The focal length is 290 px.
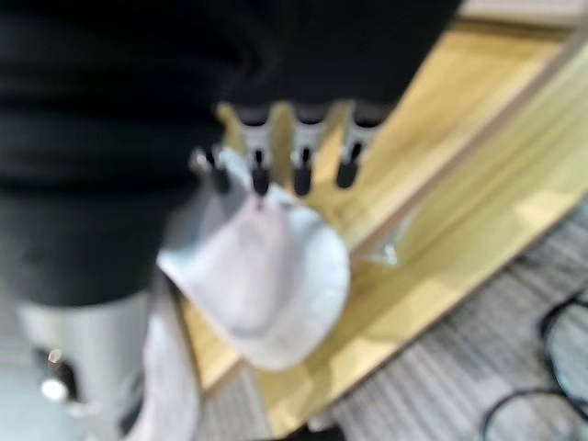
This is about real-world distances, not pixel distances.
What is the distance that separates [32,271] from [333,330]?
0.31 m

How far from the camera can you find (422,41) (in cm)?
6.5

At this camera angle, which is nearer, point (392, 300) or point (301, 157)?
point (301, 157)

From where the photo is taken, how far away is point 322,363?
0.33 metres

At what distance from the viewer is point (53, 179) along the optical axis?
58 mm

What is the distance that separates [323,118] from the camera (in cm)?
11.6

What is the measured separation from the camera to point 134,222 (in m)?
0.07

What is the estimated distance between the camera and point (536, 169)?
10.59 inches

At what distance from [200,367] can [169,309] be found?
0.168 ft

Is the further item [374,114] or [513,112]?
[513,112]

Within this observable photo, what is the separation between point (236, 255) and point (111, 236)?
0.364 feet

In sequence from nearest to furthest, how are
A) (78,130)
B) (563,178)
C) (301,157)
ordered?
(78,130), (301,157), (563,178)

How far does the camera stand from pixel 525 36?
0.14 m

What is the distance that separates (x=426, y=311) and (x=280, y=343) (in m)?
0.20

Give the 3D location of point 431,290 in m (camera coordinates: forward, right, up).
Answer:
(0.289, 0.150, -0.056)

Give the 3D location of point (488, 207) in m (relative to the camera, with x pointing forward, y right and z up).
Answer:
(0.284, 0.202, 0.027)

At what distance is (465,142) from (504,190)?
17.3 centimetres

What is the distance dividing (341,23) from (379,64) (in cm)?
1.6

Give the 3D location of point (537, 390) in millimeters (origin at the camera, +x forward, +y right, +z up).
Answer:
(282, 252, -153)

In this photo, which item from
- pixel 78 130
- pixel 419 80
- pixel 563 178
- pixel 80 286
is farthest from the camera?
pixel 563 178

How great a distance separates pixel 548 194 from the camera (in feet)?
0.84

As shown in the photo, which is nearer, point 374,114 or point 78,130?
point 78,130

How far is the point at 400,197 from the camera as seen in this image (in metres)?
0.17
